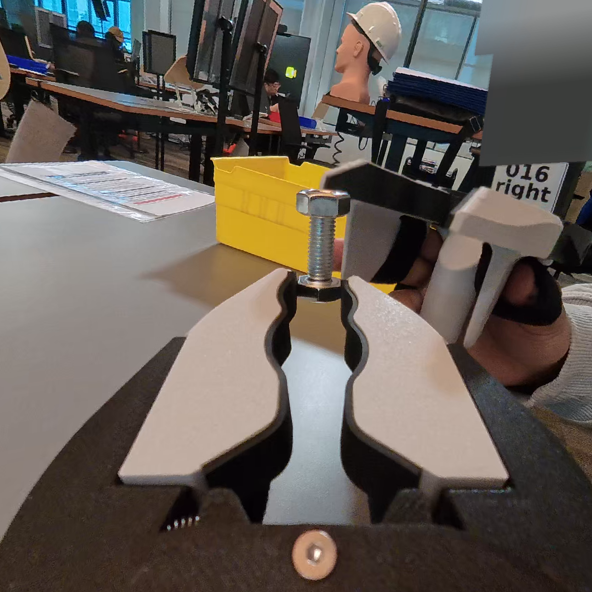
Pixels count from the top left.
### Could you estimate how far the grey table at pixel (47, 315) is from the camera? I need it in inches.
~11.6in.

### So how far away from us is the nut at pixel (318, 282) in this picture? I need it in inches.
~5.4in.

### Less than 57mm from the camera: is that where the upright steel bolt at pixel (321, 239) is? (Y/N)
N.

